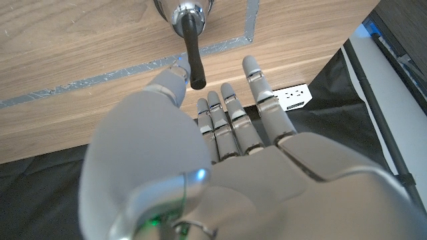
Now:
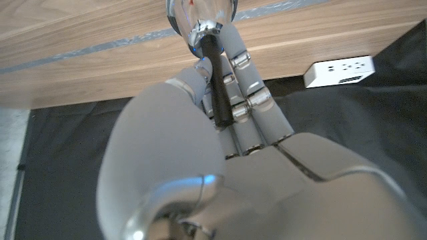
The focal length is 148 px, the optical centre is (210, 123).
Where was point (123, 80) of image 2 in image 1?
[60, 131]
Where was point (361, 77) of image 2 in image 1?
[303, 102]
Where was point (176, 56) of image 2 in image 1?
[116, 101]
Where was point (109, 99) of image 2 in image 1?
[48, 152]
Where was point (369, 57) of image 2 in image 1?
[306, 85]
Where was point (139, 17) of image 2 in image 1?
[54, 67]
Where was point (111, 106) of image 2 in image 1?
[51, 160]
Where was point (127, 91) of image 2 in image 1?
[69, 141]
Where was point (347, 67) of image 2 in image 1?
[289, 95]
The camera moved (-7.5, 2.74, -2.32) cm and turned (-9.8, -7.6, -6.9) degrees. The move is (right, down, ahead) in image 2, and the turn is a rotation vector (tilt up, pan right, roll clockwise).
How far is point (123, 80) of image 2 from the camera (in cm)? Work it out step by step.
In image 1: (60, 131)
Lens distortion: small
Without the rotation = (60, 131) rotated by (9.8, 7.6, 6.9) degrees = (95, 91)
Shift in x = 95 - 123 = -28 px
Pixels from centre = 95 - 210 = -115 px
Depth = (focal length * move right - pixels from centre * move ahead) / shift = (148 * (-7.5) - (-115) * (-2.32)) / (-28) = (-1110 - 266.8) / (-28) = -1376.8 / (-28) = 49.2 cm
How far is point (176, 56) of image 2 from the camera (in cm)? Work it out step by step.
In image 1: (116, 101)
Lens distortion: small, but non-square pixels can throw off triangulation
Depth by eye: about 38.1 cm
